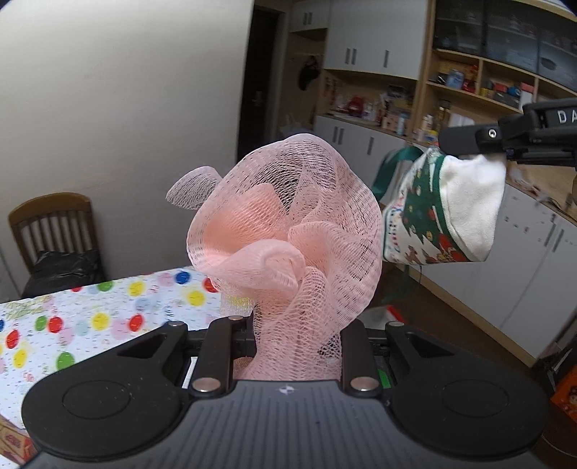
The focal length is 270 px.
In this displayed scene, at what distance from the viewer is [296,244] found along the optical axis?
0.092m

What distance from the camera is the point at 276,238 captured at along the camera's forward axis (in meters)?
0.094

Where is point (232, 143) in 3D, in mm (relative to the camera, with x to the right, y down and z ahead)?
(-252, -450, 1195)

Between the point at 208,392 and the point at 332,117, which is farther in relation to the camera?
the point at 332,117

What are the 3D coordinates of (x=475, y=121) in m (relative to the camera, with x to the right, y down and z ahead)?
(1.344, -0.836, 1.425)

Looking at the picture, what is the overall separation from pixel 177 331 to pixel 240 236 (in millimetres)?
40

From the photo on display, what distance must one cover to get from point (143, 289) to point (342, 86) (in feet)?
8.224

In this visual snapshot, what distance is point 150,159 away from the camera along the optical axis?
0.997 metres

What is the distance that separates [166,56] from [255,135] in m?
2.094

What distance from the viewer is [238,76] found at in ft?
3.393

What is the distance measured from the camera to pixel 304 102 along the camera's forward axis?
8.713ft

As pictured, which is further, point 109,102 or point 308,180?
point 109,102

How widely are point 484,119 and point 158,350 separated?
2.109m

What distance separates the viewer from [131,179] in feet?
3.236

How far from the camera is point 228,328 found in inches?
3.40

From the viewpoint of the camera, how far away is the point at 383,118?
198.7 cm

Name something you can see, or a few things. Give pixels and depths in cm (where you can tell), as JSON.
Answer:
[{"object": "table", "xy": [108, 307], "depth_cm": 44.0}, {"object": "pink mesh bath pouf", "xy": [289, 224]}, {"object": "Christmas-print sock", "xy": [433, 217]}]

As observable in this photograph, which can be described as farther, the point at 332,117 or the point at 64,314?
the point at 332,117
